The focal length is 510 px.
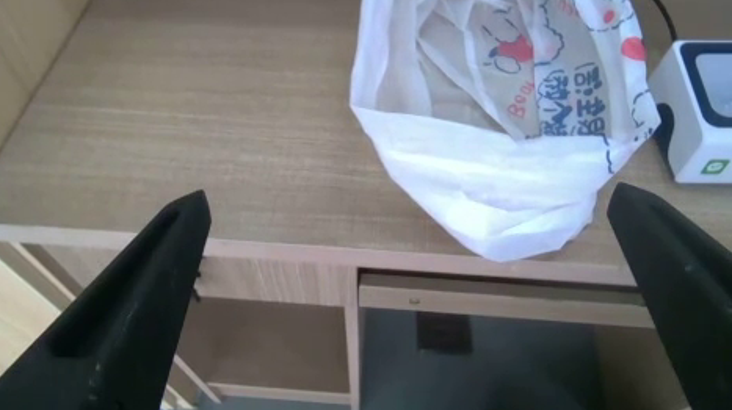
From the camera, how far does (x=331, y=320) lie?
96.2 centimetres

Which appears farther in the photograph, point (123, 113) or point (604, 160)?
point (123, 113)

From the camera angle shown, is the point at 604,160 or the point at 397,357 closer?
the point at 604,160

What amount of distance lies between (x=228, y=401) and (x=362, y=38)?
828 millimetres

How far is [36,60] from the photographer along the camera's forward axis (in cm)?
48.1

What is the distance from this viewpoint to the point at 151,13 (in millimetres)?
552

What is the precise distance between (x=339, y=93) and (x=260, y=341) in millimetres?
592

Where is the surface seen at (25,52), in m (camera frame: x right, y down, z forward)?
(-0.309, -0.139, 0.466)

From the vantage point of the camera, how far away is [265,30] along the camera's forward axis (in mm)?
541

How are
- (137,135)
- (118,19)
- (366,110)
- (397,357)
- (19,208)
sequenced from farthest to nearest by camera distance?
1. (397,357)
2. (118,19)
3. (137,135)
4. (19,208)
5. (366,110)

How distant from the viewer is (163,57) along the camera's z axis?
0.51 metres

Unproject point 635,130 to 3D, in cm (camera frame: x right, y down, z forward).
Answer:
(20.7, -5.7, 39.9)

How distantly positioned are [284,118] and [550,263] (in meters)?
0.26

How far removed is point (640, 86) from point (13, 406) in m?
0.45

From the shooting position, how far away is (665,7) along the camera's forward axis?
1.951 feet

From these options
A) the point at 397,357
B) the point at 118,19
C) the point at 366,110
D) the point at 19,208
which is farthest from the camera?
the point at 397,357

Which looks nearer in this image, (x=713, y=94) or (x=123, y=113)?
(x=713, y=94)

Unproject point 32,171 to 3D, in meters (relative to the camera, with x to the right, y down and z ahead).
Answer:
(-0.279, -0.028, 0.425)

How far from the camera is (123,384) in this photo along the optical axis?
0.08 m

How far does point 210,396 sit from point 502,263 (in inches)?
29.33

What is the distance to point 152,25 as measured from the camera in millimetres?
540

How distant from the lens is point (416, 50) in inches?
20.45

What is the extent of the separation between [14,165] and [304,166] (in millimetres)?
245
